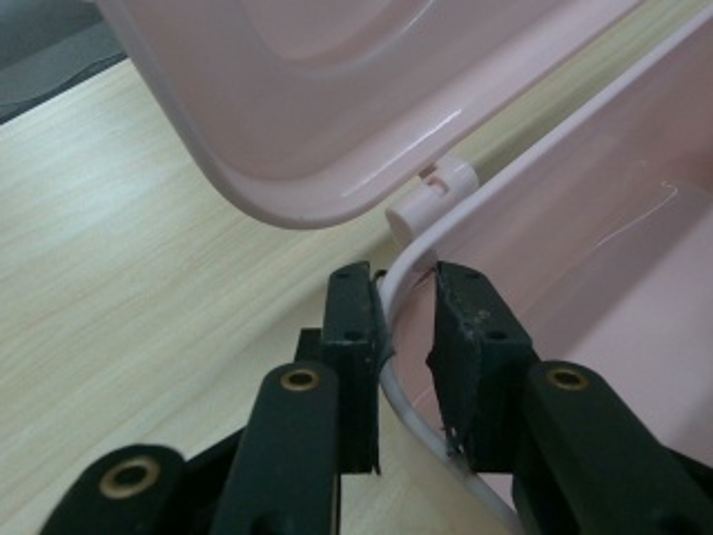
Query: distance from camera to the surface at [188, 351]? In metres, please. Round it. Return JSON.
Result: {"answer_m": 0.23}
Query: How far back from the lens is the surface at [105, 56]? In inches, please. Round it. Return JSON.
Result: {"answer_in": 53}
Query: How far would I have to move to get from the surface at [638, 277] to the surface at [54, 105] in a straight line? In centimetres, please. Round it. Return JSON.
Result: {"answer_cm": 36}
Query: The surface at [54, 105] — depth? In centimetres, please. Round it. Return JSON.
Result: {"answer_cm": 32}
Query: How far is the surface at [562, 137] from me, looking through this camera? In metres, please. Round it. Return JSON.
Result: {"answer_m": 0.10}
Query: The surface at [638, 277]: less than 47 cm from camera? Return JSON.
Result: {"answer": true}
